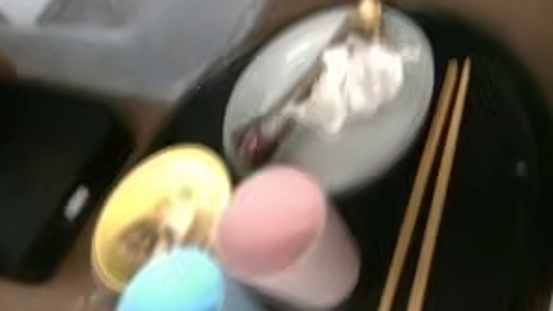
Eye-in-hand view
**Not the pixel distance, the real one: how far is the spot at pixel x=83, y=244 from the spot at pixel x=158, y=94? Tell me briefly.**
roughly 15.9 cm

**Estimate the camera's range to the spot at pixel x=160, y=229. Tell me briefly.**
Depth: 51.0 cm.

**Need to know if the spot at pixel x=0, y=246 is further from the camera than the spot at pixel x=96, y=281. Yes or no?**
Yes.

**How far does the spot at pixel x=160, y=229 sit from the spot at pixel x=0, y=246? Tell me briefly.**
~20.9 cm

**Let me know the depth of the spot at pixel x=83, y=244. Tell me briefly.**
Somewhere near 57.9 cm.

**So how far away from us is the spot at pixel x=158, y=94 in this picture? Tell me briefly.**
Approximately 62.8 cm.

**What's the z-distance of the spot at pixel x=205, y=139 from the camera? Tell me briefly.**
Somewhere near 57.0 cm.

